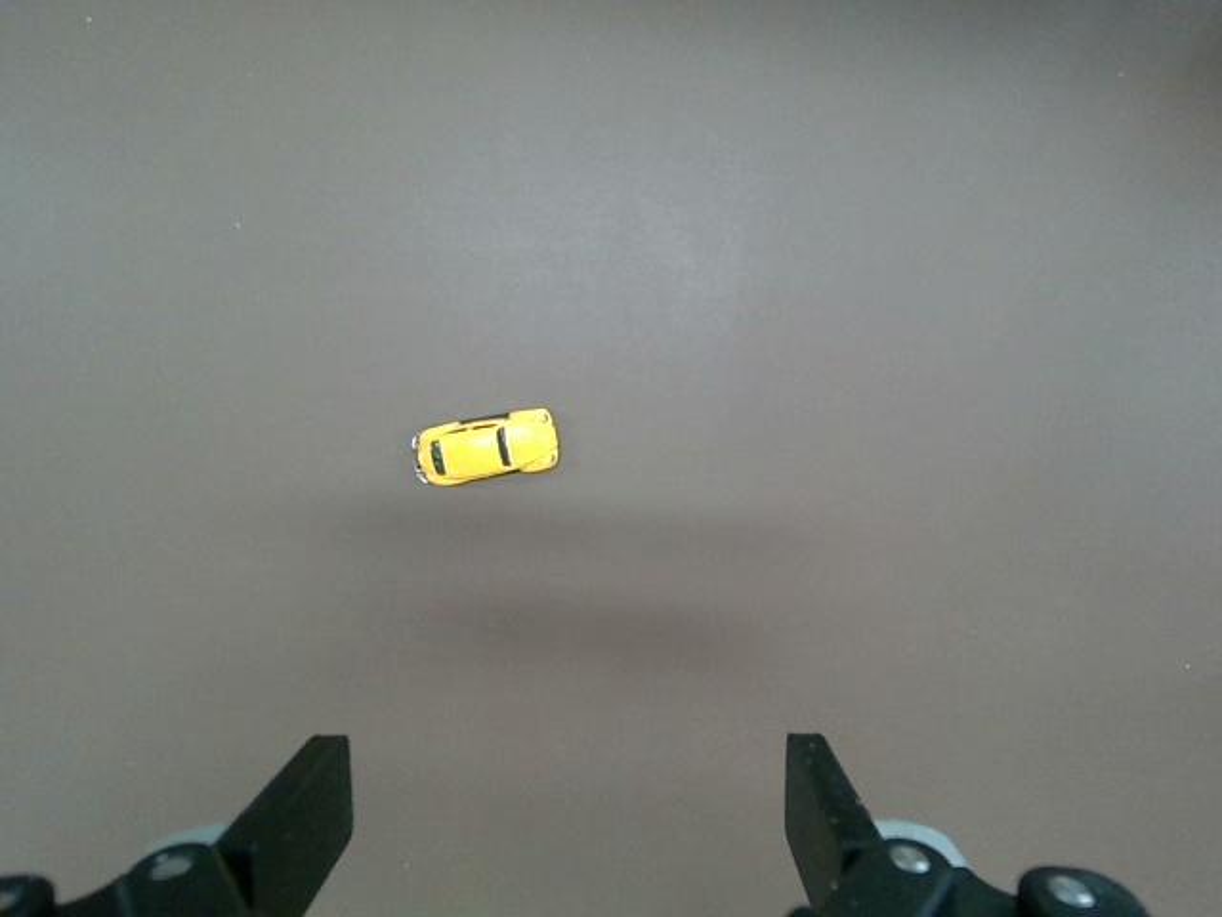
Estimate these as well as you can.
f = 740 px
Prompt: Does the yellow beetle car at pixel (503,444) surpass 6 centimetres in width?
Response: Nope

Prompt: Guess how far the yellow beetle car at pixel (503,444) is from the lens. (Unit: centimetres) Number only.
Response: 54.0

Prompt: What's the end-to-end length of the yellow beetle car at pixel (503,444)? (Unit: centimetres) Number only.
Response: 10.6

